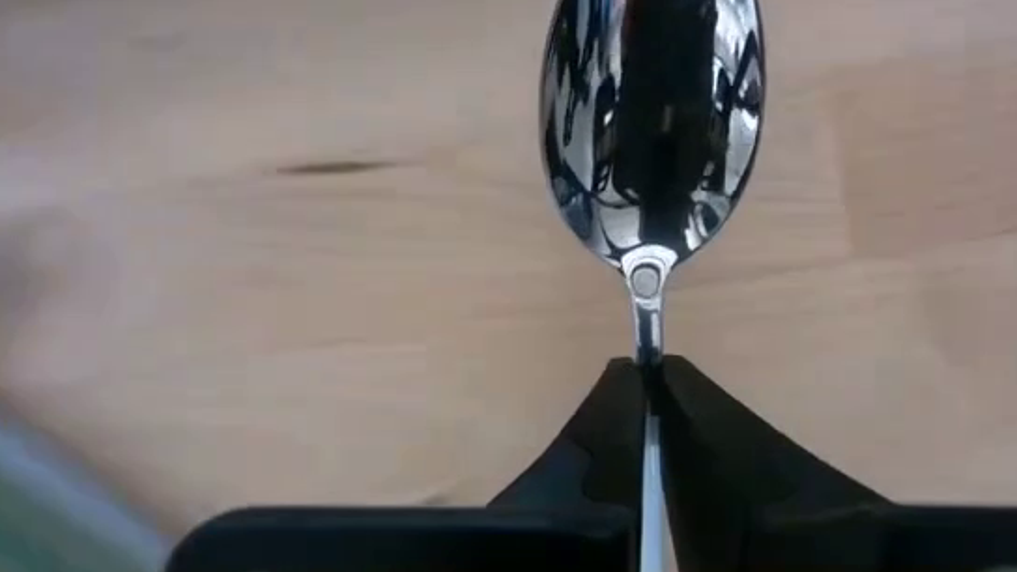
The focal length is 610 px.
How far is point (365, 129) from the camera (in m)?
0.147
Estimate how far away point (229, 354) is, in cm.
15.3
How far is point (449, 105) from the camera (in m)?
0.145
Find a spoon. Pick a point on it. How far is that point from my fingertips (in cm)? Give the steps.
Where the fingertips would meet: at (637, 385), depth ~ 11.0 cm
Spoon: at (653, 64), depth ~ 9.9 cm
Ahead = object depth - fingertip depth = 9.9 - 11.0 = -1.1 cm
Right of the fingertips ~ 0.2 cm
Down from the fingertips ~ -5.4 cm
Distance = sqrt(ahead**2 + right**2 + down**2) = sqrt((-1.1)**2 + 0.2**2 + (-5.4)**2) = 5.5 cm
